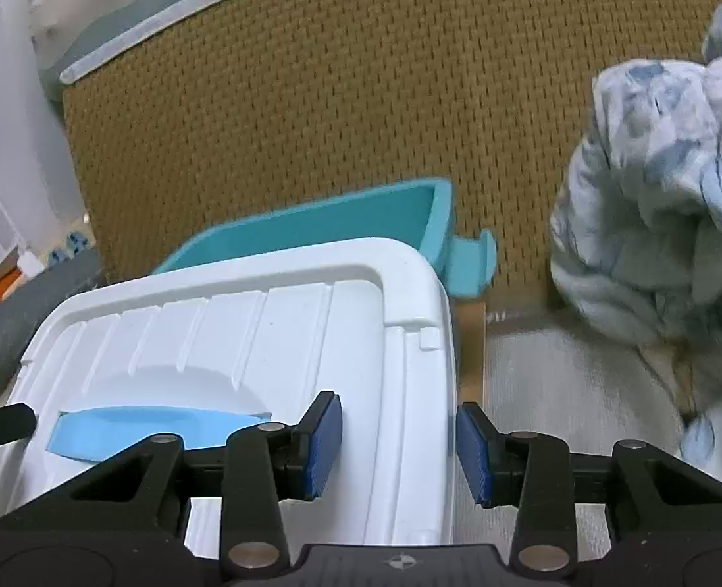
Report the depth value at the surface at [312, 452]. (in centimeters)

10.0 cm.

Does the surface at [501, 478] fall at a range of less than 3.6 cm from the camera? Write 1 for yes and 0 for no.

0

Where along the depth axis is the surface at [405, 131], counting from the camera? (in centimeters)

49.0 cm.

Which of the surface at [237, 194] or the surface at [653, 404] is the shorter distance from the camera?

The surface at [653, 404].

